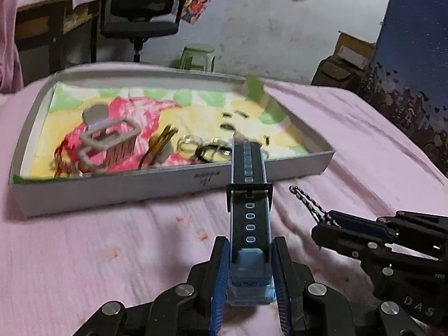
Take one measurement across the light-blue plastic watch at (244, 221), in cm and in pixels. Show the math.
True size ≈ 2.0 cm
Edge pixels: (230, 221), (269, 221)
Size in the image = 269 - 230 = 39 px
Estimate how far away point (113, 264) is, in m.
0.136
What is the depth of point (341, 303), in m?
0.068
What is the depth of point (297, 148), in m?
0.329
